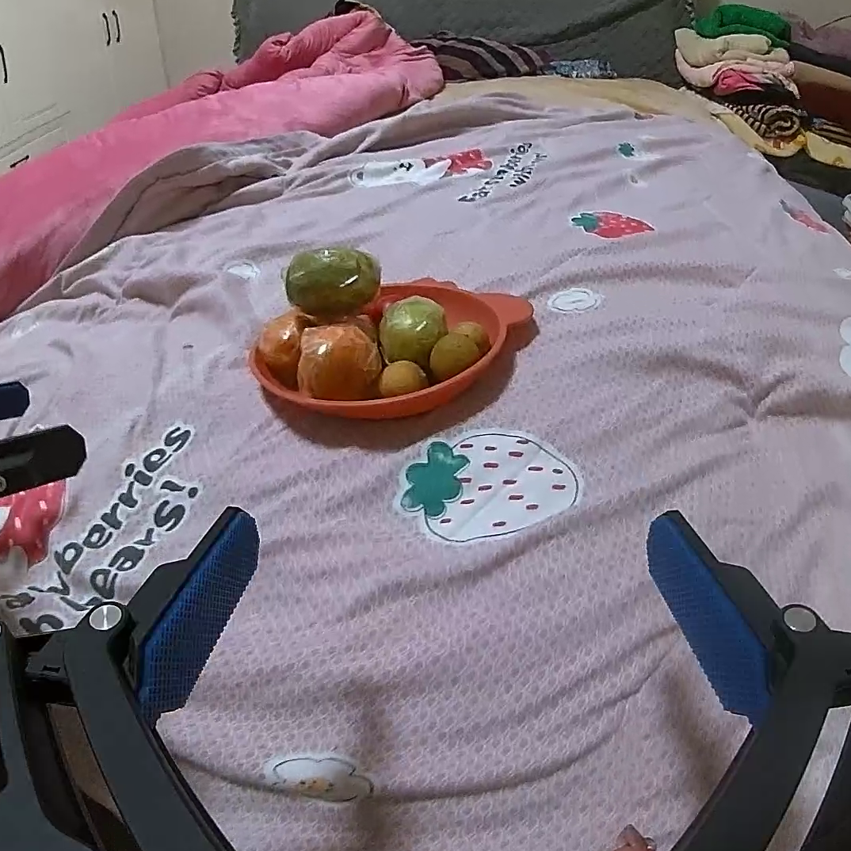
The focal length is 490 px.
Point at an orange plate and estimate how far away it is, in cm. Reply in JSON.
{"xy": [498, 343], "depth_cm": 24.8}
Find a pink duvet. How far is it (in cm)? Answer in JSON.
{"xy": [181, 121], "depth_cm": 55.2}
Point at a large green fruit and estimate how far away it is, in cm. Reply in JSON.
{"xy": [333, 280], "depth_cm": 25.5}
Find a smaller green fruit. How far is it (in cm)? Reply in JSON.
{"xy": [412, 329], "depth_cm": 25.1}
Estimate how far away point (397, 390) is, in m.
0.24
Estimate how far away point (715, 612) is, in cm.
7.5
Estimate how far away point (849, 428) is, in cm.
21.5
